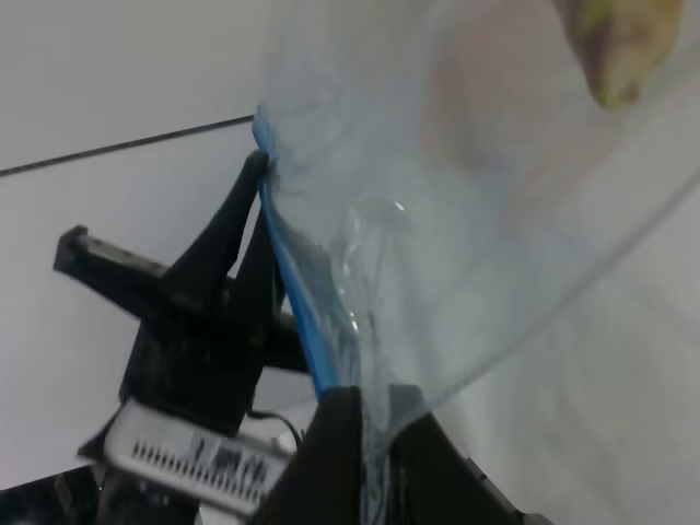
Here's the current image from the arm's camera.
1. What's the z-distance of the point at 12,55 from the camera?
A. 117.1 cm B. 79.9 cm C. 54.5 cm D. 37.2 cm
C.
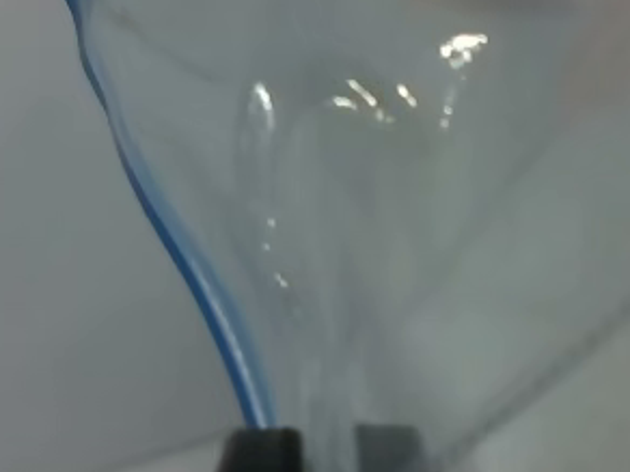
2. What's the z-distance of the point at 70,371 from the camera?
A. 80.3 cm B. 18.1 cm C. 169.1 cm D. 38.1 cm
A.
